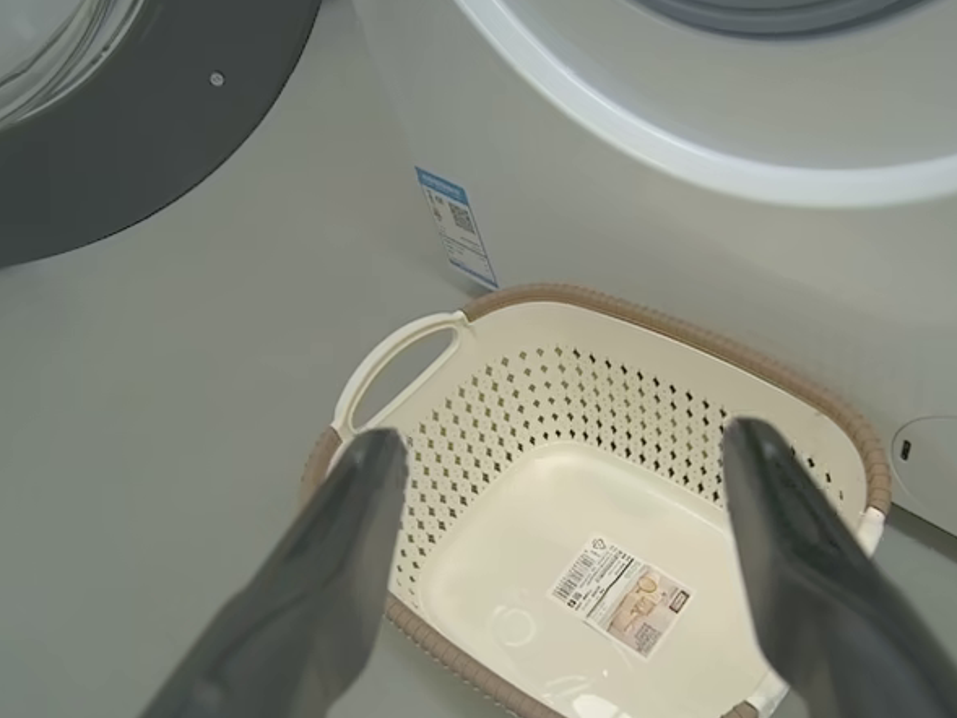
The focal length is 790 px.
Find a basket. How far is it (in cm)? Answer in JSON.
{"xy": [571, 600], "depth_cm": 50.7}
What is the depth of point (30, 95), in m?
0.408
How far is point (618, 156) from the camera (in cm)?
45.3
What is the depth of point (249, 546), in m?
0.587
